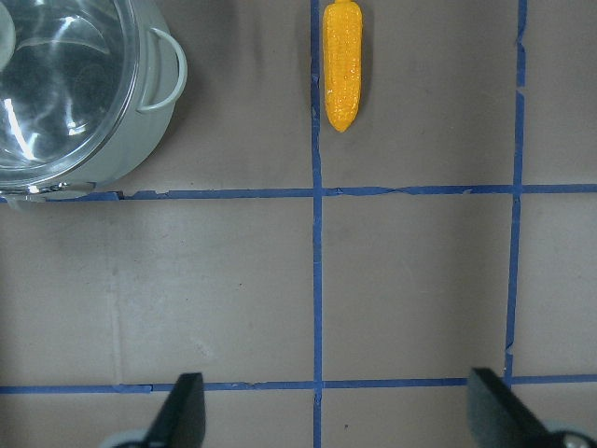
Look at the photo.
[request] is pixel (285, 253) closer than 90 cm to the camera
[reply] yes
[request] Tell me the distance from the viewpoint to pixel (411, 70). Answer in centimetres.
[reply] Roughly 49.8 cm from the viewpoint.
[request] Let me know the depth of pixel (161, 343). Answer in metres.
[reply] Around 0.530 m.
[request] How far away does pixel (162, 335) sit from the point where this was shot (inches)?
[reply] Roughly 20.8 in.
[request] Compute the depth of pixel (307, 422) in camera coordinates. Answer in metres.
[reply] Somewhere near 0.544 m.
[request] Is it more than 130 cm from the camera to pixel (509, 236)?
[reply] no
